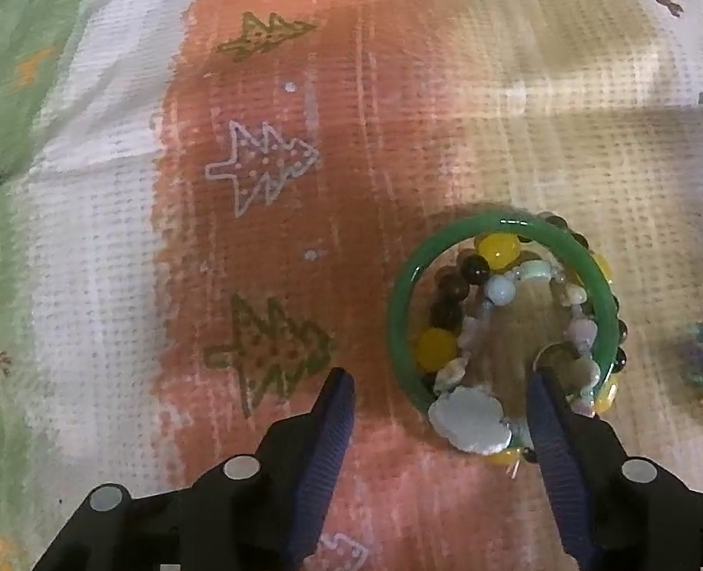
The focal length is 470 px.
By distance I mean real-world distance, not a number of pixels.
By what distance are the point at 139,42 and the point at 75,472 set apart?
184 mm

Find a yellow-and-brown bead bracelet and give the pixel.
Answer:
(441, 345)

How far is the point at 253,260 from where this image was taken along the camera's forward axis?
159 millimetres

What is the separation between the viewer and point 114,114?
0.579 feet

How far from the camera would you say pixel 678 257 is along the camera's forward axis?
0.469ft

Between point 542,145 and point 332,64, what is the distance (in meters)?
0.087

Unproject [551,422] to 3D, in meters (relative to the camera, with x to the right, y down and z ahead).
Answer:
(0.043, 0.031, 0.095)

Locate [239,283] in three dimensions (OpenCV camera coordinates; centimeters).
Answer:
(-3.8, 0.0, 15.8)

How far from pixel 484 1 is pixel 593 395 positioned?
0.165 meters

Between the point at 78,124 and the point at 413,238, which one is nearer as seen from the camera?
the point at 413,238

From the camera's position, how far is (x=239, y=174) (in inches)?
6.56

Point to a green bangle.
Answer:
[402,297]

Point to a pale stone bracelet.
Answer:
(470, 420)

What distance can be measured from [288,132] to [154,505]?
13.3 cm

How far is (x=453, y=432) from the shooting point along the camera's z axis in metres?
0.120

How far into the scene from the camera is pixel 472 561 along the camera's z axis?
0.437 ft

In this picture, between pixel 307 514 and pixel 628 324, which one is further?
pixel 628 324

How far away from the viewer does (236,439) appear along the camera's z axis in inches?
5.72

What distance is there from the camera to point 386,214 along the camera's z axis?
159 mm

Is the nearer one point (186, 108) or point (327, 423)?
point (327, 423)
